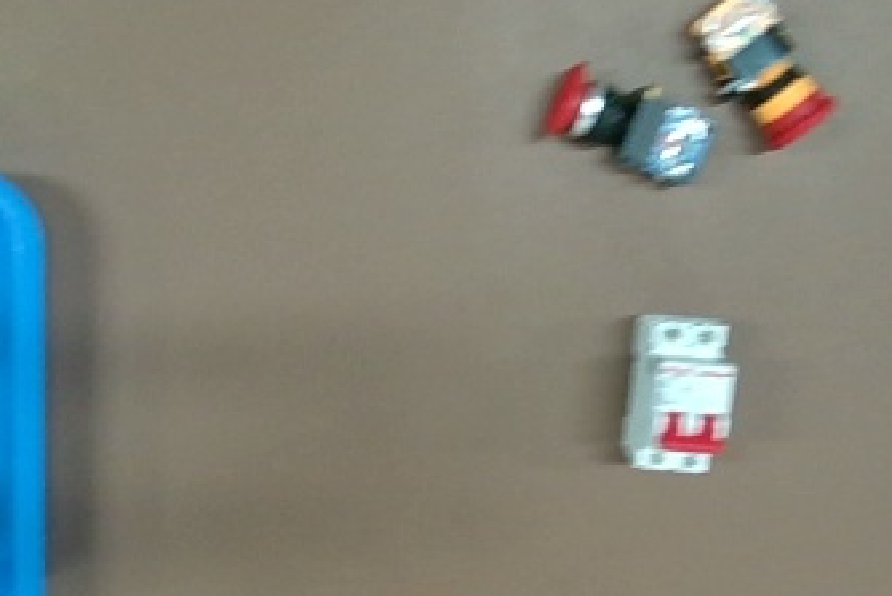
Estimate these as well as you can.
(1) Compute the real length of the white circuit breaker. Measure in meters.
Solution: ~0.079 m
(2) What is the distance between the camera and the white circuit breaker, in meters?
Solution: ~0.500 m
